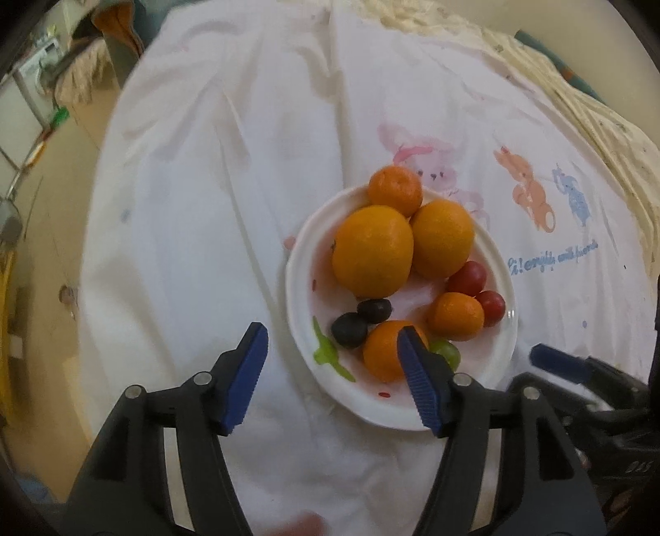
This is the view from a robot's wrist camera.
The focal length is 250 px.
(1) What's farther from the viewpoint: pixel column 373, row 284 or pixel column 260, row 210?
Solution: pixel column 260, row 210
(2) Pixel column 270, row 306 is how far from the camera, in cm? Just the number.
Solution: 16.4
(3) I need to know: is pixel column 350, row 238 nearer the camera than pixel column 429, row 116 is? Answer yes or no.
Solution: Yes.
(4) How far is pixel column 526, row 344 from where the picture was taken, in cm? Just the number.
Solution: 18.3
(5) Length of the straight line joining pixel column 526, row 344 and pixel column 373, row 284, in cm? Just the number.
Solution: 17.4
